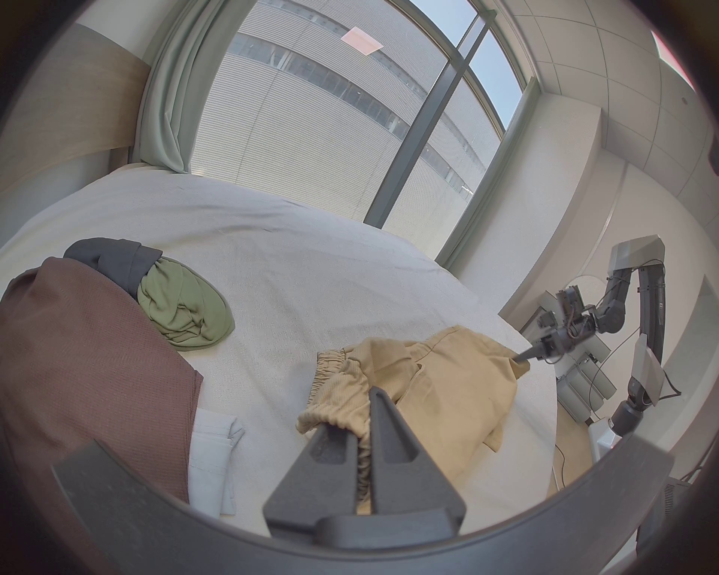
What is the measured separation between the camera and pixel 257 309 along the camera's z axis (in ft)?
0.873

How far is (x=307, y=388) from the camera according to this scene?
205 mm

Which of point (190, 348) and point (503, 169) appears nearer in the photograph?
point (190, 348)

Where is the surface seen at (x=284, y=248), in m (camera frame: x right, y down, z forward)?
(-0.186, -0.100, 0.460)

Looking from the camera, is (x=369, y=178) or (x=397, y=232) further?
(x=397, y=232)

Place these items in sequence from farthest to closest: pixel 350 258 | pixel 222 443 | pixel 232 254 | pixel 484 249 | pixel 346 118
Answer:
pixel 484 249 → pixel 346 118 → pixel 350 258 → pixel 232 254 → pixel 222 443

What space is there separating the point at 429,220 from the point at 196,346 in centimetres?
194.4

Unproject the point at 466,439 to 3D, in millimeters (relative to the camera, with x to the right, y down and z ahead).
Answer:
(99, 138, 134)

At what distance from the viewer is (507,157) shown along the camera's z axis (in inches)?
57.70

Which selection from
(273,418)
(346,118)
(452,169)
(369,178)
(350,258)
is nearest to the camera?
(273,418)

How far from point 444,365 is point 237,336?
10.31 inches

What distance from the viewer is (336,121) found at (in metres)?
0.962

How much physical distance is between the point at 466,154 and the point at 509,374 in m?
2.004

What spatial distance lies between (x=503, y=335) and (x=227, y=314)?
0.915m

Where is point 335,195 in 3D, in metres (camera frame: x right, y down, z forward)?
(-0.166, -0.656, 1.294)

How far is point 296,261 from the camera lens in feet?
1.411

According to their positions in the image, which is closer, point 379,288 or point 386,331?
point 386,331

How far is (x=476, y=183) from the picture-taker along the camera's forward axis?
5.703 ft

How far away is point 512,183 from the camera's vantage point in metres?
1.523

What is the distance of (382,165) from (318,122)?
57.2 centimetres

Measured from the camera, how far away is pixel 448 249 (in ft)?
6.355

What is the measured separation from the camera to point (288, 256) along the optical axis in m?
0.436

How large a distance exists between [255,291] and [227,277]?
54mm
